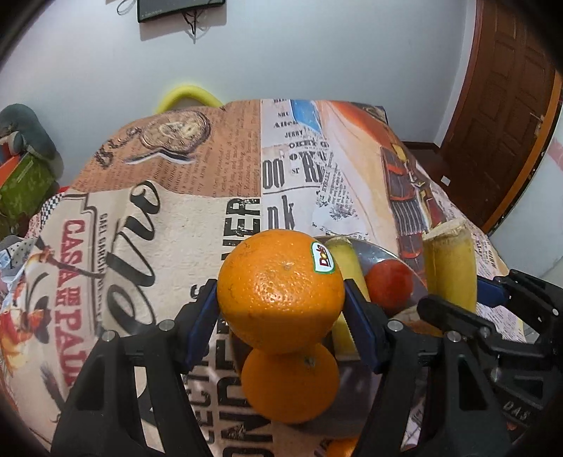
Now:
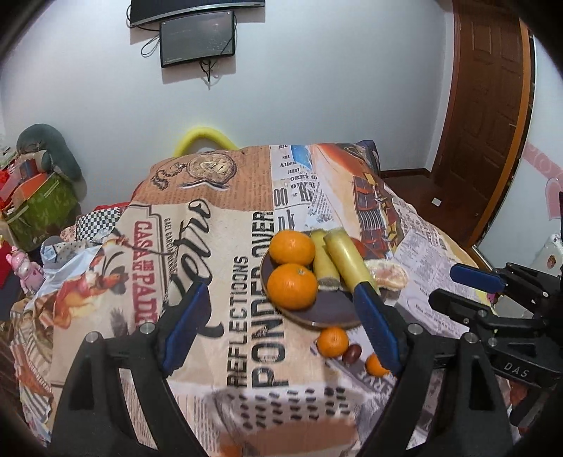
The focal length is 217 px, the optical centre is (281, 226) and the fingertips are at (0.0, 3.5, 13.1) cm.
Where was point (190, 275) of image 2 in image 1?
[120, 321]
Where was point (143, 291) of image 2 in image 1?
[67, 341]
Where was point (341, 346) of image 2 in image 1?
out of view
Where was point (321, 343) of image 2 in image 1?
out of view
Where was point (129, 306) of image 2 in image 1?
[56, 362]
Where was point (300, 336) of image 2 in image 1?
[299, 440]
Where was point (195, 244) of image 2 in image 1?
[130, 263]
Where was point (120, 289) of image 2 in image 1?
[43, 336]
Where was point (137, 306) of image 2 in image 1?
[64, 363]
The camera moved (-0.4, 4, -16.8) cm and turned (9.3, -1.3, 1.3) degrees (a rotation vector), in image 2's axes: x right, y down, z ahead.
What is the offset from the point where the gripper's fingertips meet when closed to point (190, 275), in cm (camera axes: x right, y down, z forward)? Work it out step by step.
Match in image 1: (120, 321)
Lens distortion: too large to triangulate
Depth ≈ 29.8 cm
Right of the camera ≈ -13.7 cm
Down from the camera ≈ 7.4 cm
Offset = (right, down, depth) - fingertips = (-13.7, 7.4, 29.8) - (0.0, 3.5, 13.1) = (-13.7, 3.9, 16.7) cm
Is that point where the fingertips would close? no
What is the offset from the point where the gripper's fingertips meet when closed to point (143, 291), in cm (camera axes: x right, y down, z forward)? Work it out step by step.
Match in image 1: (67, 341)
Lens distortion: too large to triangulate
Depth ≈ 25.9 cm
Right of the camera ≈ -20.3 cm
Down from the camera ≈ 9.5 cm
Offset = (right, down, depth) - fingertips = (-20.3, 9.5, 25.9) - (0.0, 3.5, 13.1) = (-20.3, 6.0, 12.8) cm
Is that point where the fingertips would close? no
